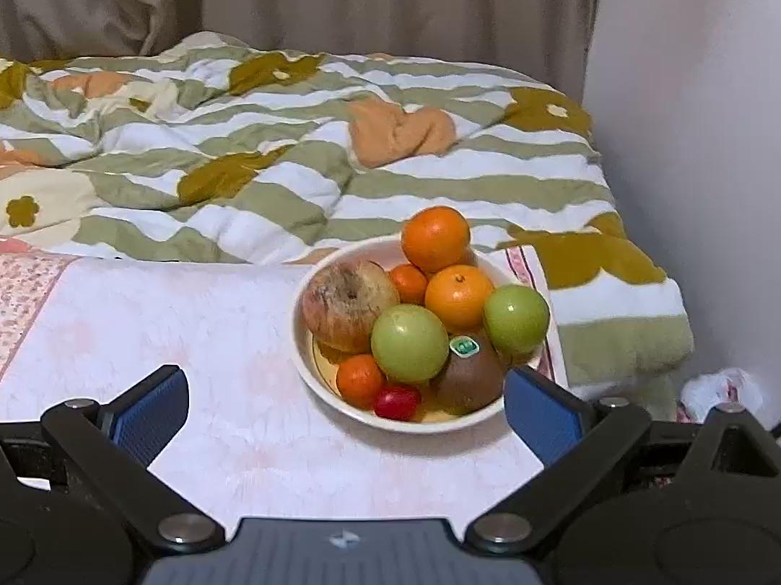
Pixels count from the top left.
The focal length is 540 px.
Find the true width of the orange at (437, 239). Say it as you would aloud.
Fifty-eight millimetres
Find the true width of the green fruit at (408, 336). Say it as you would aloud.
Fifty-two millimetres
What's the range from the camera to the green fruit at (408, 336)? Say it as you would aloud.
Three hundred fifty-three millimetres
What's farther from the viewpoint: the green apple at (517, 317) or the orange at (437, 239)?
The orange
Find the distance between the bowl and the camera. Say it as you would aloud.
Four hundred eleven millimetres
